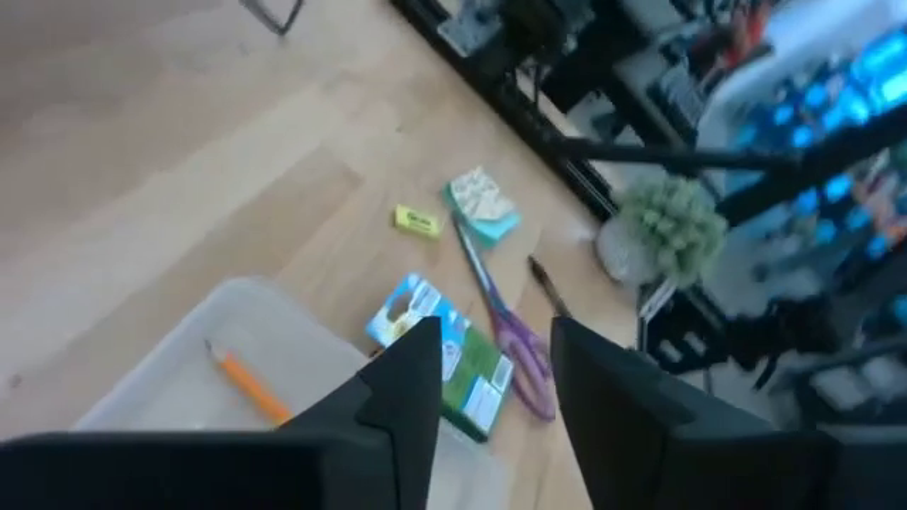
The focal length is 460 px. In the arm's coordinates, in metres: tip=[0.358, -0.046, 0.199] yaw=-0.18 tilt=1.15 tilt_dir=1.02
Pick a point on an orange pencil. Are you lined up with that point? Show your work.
Orange pencil: at (241, 376)
Where the gripper would land if it went straight down: (229, 485)
Error right in the image: about -0.011 m (as if seen from straight overhead; perspective puts the point's pixel right of the landing spot)
Error up in the image: about 0.055 m
Image right, in the arm's axes = (cos(yaw), sin(yaw)) = (cos(-0.18), sin(-0.18)) = (0.984, -0.179)
Image up, in the arm's axes = (-sin(yaw), cos(yaw)) = (0.179, 0.984)
Move = error right * image right + error up * image up = -0.011 * (0.984, -0.179) + 0.055 * (0.179, 0.984) = (-0.001, 0.056) m
New position = tip + move = (0.358, -0.046) + (-0.001, 0.056) = (0.357, 0.010) m
Distance to move = sqrt((-0.001)^2 + 0.056^2) = 0.056 m
Lined up (within 0.02 m)? 0.056 >= 0.02, so no
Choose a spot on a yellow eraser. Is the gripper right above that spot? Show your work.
Yellow eraser: at (411, 220)
Where the gripper would land if it went straight down: (229, 485)
Error right in the image: about 0.086 m
Error up in the image: about 0.225 m
Image right, in the arm's axes = (cos(yaw), sin(yaw)) = (cos(-0.18), sin(-0.18)) = (0.984, -0.179)
Image up, in the arm's axes = (-sin(yaw), cos(yaw)) = (0.179, 0.984)
Move = error right * image right + error up * image up = 0.086 * (0.984, -0.179) + 0.225 * (0.179, 0.984) = (0.125, 0.206) m
New position = tip + move = (0.358, -0.046) + (0.125, 0.206) = (0.483, 0.160) m
Distance to move = sqrt(0.125^2 + 0.206^2) = 0.241 m
Lined up (within 0.02 m)? 0.241 >= 0.02, so no
